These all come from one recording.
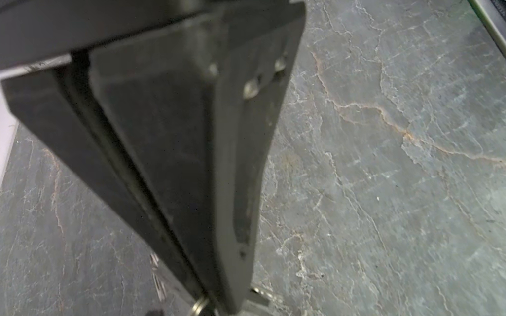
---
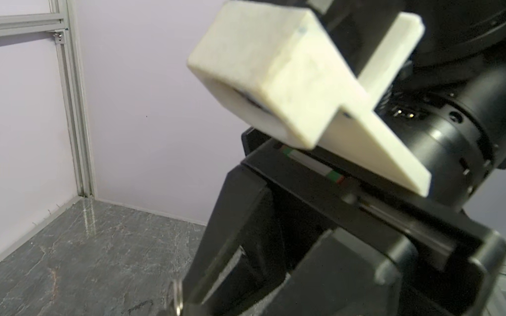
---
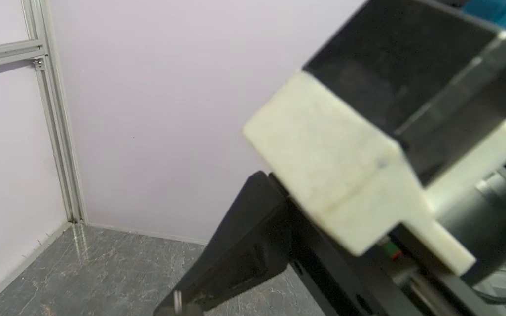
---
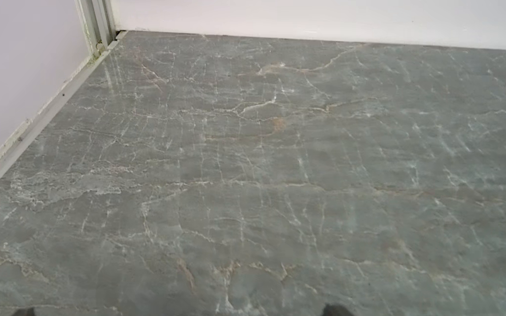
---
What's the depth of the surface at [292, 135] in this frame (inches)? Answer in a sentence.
Looking through the camera, the surface at [292, 135] is about 11.9 inches away.
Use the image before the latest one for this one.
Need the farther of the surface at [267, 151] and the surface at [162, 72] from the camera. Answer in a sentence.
Of the surface at [267, 151] and the surface at [162, 72], the more remote from the camera is the surface at [162, 72].
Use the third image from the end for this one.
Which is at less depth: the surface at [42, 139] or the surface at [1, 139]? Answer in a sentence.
In the depth comparison of the surface at [42, 139] and the surface at [1, 139], the closer one is the surface at [1, 139].
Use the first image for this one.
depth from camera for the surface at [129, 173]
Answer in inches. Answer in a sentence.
The distance from the camera to the surface at [129, 173] comes out to 2.6 inches.
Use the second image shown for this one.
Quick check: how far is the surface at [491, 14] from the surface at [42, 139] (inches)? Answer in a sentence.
A straight line from the surface at [491, 14] to the surface at [42, 139] would be 29.0 inches long.
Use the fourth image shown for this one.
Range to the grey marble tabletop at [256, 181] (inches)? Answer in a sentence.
The grey marble tabletop at [256, 181] has a depth from the camera of 10.4 inches.
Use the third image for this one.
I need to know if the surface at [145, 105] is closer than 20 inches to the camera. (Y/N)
N.
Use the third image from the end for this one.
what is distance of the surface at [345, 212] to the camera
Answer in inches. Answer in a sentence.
From where the picture was taken, the surface at [345, 212] is about 5.1 inches away.
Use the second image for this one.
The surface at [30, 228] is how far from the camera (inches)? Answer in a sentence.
From the look of it, the surface at [30, 228] is 24.4 inches from the camera.
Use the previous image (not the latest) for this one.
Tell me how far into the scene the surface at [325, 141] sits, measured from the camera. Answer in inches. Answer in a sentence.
Along the camera's viewing axis, the surface at [325, 141] is 2.9 inches out.
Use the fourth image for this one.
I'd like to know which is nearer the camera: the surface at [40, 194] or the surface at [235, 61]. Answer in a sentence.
Between the surface at [235, 61] and the surface at [40, 194], the nearer to the camera turns out to be the surface at [40, 194].
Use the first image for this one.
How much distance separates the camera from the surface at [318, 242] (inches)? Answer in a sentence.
In camera coordinates, the surface at [318, 242] has a depth of 12.8 inches.
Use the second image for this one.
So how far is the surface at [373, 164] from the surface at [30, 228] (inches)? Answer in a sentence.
The direct distance between the surface at [373, 164] and the surface at [30, 228] works out to 28.3 inches.
